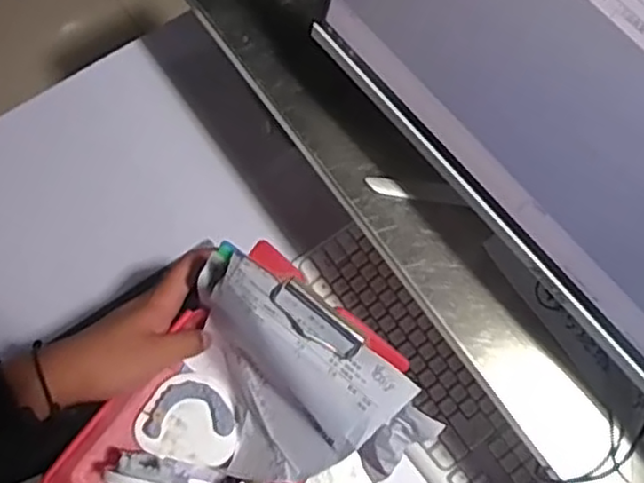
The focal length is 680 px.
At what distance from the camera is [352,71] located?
0.54 m

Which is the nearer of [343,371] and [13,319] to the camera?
[343,371]

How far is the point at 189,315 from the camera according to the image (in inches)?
21.25

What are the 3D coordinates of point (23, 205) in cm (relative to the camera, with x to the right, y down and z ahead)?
(-36.7, -4.5, 83.6)

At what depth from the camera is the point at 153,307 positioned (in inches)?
20.60

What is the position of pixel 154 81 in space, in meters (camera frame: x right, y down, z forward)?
(-0.211, -0.201, 0.845)

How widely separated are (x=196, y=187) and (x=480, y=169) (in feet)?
1.46

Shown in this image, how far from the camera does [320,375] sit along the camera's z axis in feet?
1.49

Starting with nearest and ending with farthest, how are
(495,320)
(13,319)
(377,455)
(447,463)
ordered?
(377,455), (495,320), (447,463), (13,319)

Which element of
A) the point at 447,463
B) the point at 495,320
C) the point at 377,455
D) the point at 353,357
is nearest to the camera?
the point at 353,357

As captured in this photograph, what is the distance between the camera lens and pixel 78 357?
50.0 centimetres

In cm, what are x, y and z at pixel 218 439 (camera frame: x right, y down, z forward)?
(-8.3, 15.8, 56.0)

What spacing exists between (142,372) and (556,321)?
13.33 inches

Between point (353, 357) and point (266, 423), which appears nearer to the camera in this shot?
point (353, 357)

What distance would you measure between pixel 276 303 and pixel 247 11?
1.084 ft

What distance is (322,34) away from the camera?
53.7cm

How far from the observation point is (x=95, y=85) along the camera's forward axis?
84.2 centimetres

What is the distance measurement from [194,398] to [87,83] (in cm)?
47.0

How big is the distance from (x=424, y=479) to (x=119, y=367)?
385 mm

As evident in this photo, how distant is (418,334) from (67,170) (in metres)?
0.47

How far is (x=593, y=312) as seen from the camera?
1.567 feet

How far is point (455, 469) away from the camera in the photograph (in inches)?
29.22

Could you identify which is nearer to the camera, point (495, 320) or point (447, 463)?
point (495, 320)
